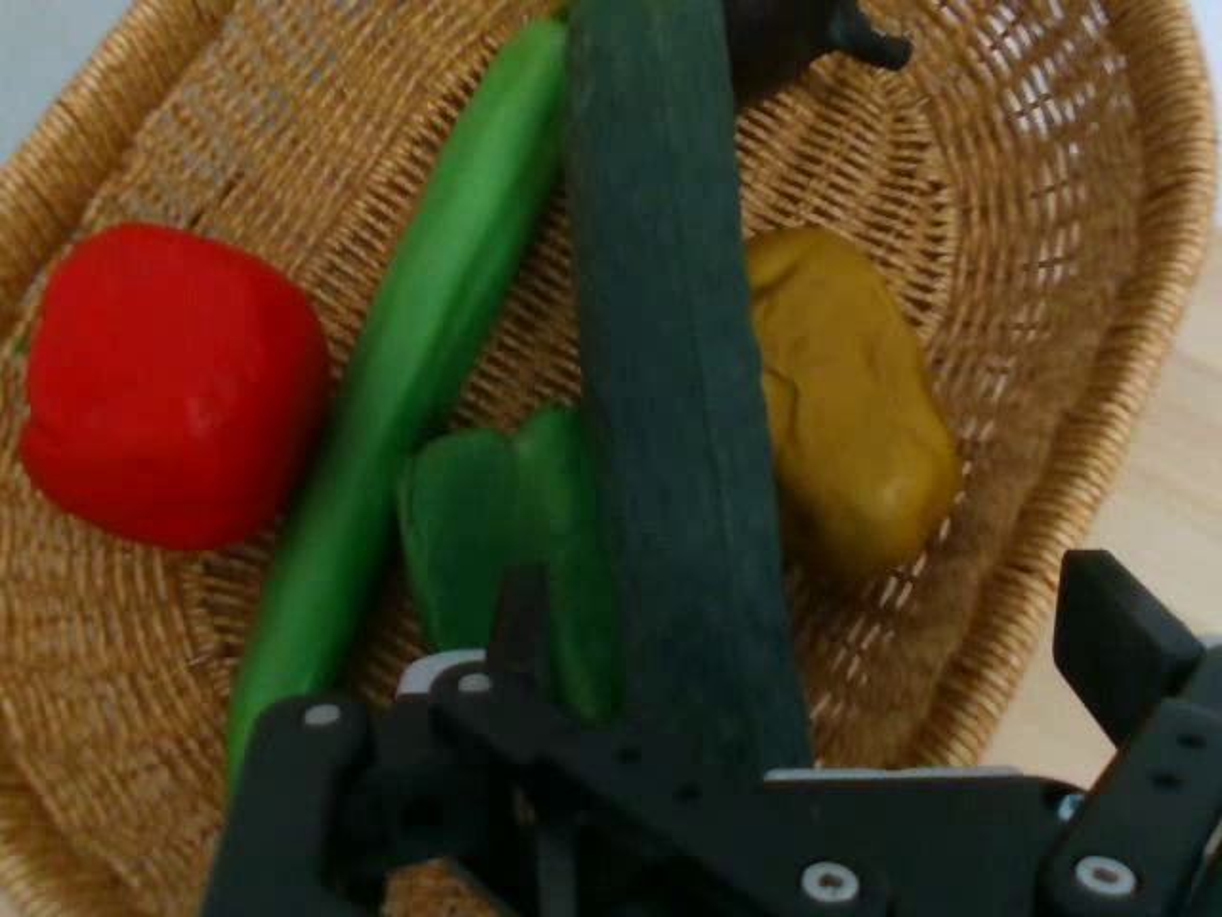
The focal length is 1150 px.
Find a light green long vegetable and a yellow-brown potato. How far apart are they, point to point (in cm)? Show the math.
Light green long vegetable: pixel (440, 300), depth ≈ 31.4 cm
Yellow-brown potato: pixel (863, 444), depth ≈ 27.0 cm
Gap across the image ≈ 11.3 cm
Depth gap = 31.4 − 27.0 = 4.4 cm
Distance = √(gap across the image² + depth gap²) = √(11.3² + 4.4²) = 12.1 cm
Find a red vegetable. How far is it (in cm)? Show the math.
Pixel: (176, 383)
Opposite edges: (128, 537), (218, 243)
Apparent span = √((218 − 128)² + (537 − 243)²) = 307 px
Real span ≈ 7.5 cm
Distance from the camera = focal length × real span / apparent span = 1150 × 7.5 / 307 = 28.1 cm
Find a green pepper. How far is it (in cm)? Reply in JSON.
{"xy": [493, 505], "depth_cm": 25.8}
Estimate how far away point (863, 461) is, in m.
0.269
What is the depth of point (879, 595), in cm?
29.8
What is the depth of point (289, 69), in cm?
34.4
